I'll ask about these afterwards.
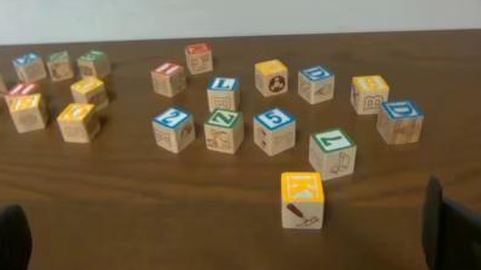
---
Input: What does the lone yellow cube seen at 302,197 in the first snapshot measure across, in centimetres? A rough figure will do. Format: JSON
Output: {"value_cm": 3}
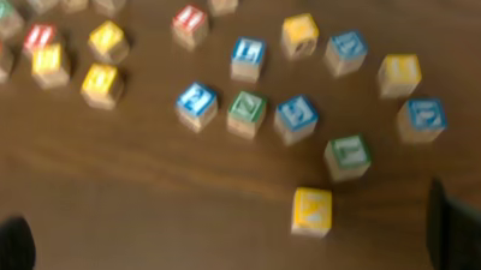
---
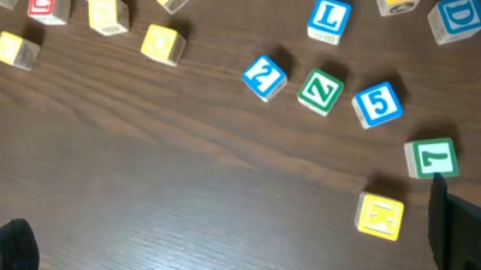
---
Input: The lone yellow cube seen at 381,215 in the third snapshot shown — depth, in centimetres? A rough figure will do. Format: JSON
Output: {"value_cm": 31}
